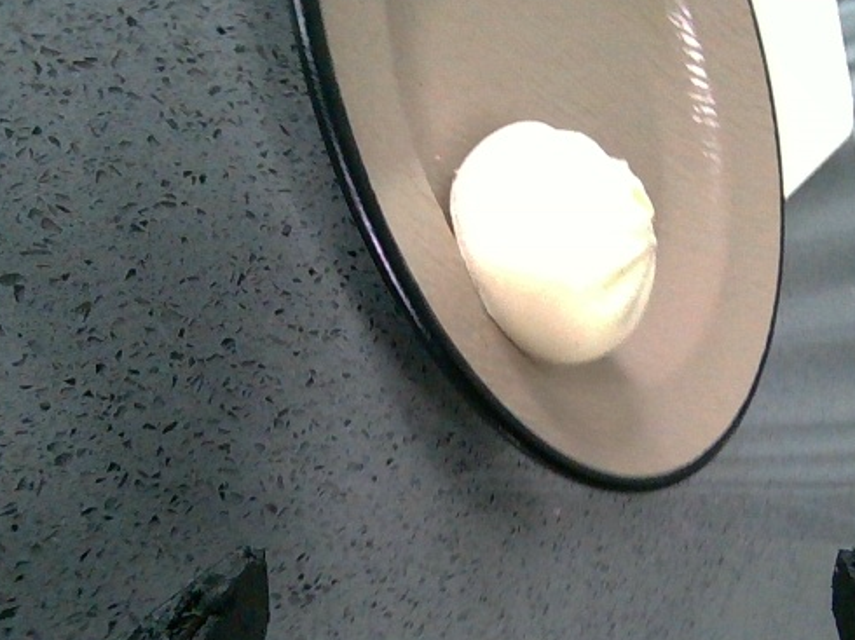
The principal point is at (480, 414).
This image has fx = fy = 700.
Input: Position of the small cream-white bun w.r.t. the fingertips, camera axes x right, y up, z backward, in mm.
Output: 7, 65, -47
